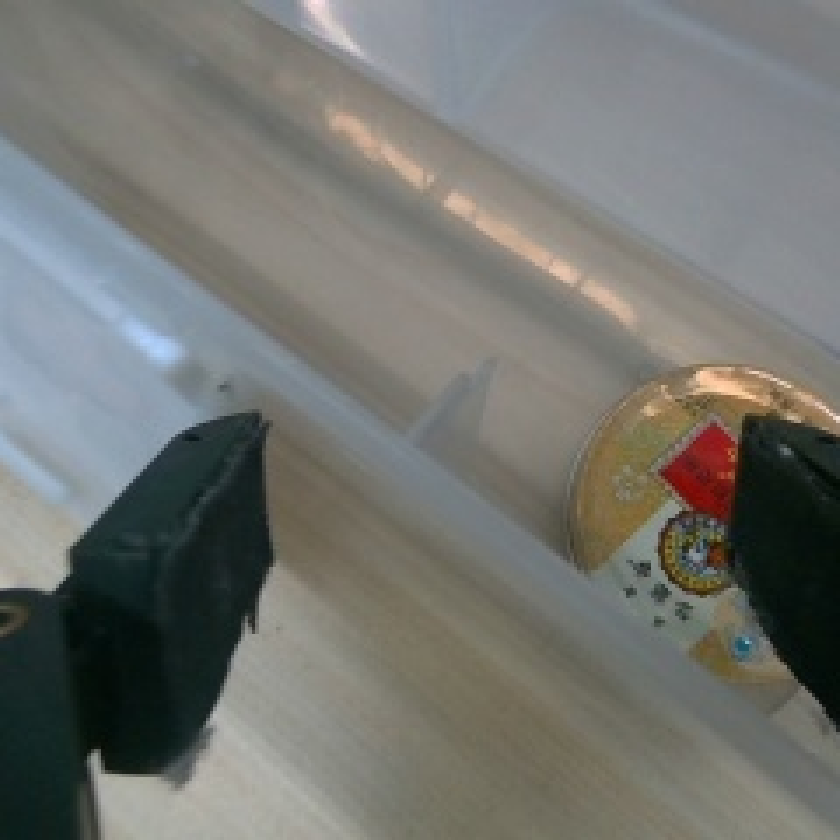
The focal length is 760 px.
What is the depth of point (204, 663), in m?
0.072
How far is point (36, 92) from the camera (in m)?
0.226
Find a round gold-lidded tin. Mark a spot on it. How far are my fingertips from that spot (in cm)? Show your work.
Where the fingertips would meet: pixel (493, 463), depth ≈ 11.2 cm
Round gold-lidded tin: pixel (659, 463), depth ≈ 16.5 cm
Forward = object depth - fingertip depth = 16.5 - 11.2 = 5.3 cm
Right of the fingertips ≈ 4.0 cm
Down from the fingertips ≈ 0.3 cm
Distance = sqrt(forward^2 + right^2 + down^2) = sqrt(5.3^2 + 4.0^2 + 0.3^2) = 6.6 cm
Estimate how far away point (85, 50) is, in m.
0.230
